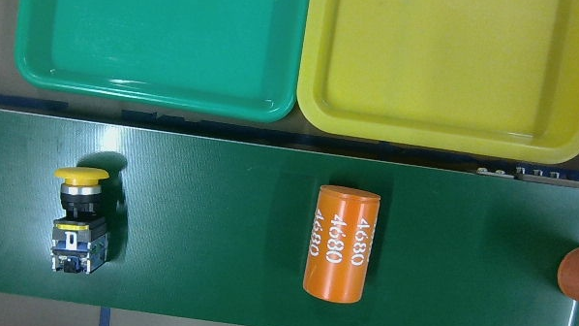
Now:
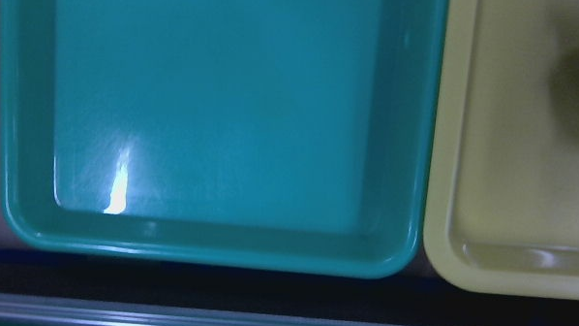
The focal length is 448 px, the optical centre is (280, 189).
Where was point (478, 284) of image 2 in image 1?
[331, 127]
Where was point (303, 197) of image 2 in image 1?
[223, 70]
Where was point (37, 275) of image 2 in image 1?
[33, 110]
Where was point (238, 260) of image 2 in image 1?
[173, 102]
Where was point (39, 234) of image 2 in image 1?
[38, 77]
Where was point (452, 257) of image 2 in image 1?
[315, 107]
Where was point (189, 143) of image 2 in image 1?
[147, 26]
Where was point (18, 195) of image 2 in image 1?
[26, 48]
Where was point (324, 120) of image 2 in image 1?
[240, 17]
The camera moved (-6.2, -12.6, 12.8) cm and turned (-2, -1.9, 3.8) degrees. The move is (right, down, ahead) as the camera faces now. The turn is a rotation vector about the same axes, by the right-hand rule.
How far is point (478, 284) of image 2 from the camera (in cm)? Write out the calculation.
In image 1: (331, 127)
Lens distortion: small
Corrected for the turn = (331, 127) rotated by (2, 1.9, -3.8) degrees = (342, 107)
Disparity in y = 107 - 284 = -177 px
Pixels from centre = 107 - 189 = -82 px
Depth = (focal length * move down - pixels from centre * move ahead) / disparity = (448 * (-12.6) - (-82) * 12.8) / (-177) = (-5644.8 - (-1049.6)) / (-177) = -4595.2 / (-177) = 26.0 cm
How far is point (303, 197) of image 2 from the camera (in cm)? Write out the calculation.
In image 1: (223, 70)
Lens distortion: small
Corrected for the turn = (223, 70) rotated by (2, 1.9, -3.8) degrees = (229, 57)
Disparity in y = 57 - 197 = -140 px
Pixels from centre = 57 - 189 = -132 px
Depth = (focal length * move down - pixels from centre * move ahead) / disparity = (448 * (-12.6) - (-132) * 12.8) / (-140) = (-5644.8 - (-1689.6)) / (-140) = -3955.2 / (-140) = 28.3 cm
